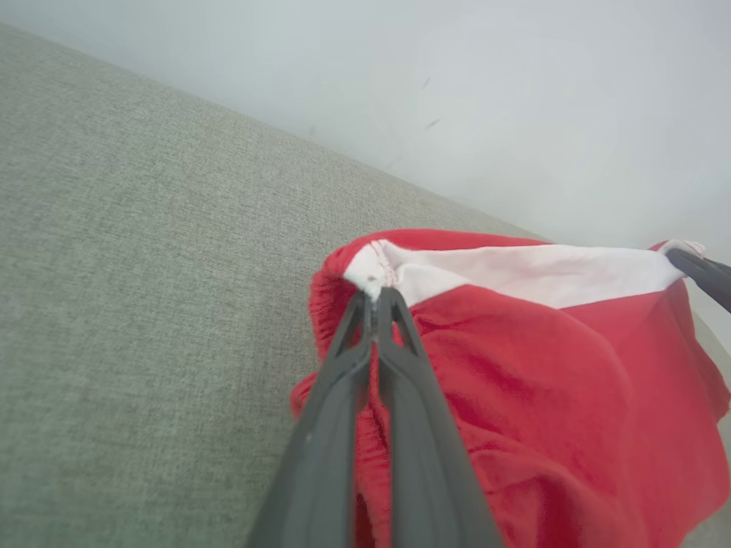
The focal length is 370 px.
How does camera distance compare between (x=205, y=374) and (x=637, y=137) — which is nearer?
(x=205, y=374)

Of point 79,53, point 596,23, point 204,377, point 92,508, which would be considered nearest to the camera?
point 92,508

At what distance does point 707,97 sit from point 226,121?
0.55m

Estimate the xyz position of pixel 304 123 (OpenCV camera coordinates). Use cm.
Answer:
(-6.7, -16.8, 41.9)

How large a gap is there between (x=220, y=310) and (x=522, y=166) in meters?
0.45

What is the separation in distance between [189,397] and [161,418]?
0.033ft

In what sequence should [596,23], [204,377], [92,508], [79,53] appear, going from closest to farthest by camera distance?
1. [92,508]
2. [204,377]
3. [79,53]
4. [596,23]

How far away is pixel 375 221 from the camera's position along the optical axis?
0.809 feet

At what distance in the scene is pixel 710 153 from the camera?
48.3 cm

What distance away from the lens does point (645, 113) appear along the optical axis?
43.7 centimetres

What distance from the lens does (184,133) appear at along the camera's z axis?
207 millimetres

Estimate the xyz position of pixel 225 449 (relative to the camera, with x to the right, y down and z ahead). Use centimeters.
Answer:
(-4.5, 5.6, 11.5)

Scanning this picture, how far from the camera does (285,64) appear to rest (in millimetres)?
373

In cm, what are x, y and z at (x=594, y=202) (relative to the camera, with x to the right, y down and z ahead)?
(33.3, -10.4, 53.1)

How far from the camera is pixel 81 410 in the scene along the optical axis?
103mm

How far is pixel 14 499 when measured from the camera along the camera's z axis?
0.09 meters

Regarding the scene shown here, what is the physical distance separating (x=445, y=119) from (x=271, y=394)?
1.280 feet

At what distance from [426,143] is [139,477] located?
431 mm

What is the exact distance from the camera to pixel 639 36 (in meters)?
0.37

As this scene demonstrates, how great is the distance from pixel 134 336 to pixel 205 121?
0.16m

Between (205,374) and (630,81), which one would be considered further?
(630,81)

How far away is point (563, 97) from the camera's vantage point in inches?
16.42
